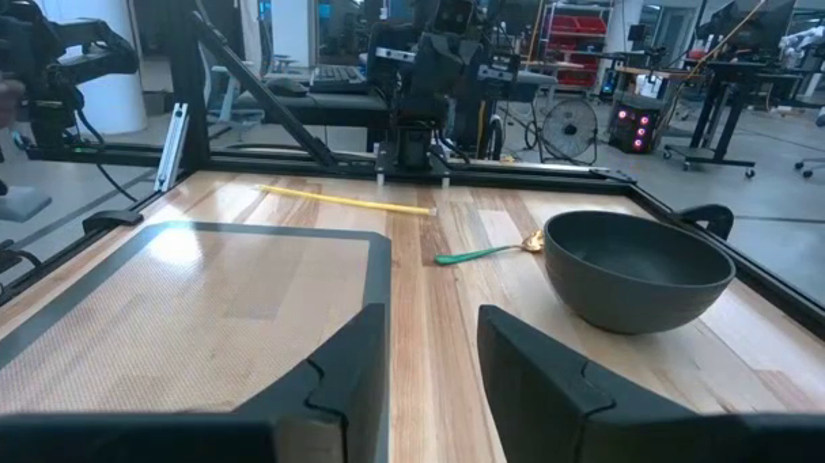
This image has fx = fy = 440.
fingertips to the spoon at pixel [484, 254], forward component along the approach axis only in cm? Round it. 38 centimeters
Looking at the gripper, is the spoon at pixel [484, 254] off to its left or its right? right
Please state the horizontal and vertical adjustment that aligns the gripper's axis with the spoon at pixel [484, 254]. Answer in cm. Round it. right 9 centimeters; down 13 centimeters
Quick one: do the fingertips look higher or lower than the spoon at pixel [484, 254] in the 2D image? lower
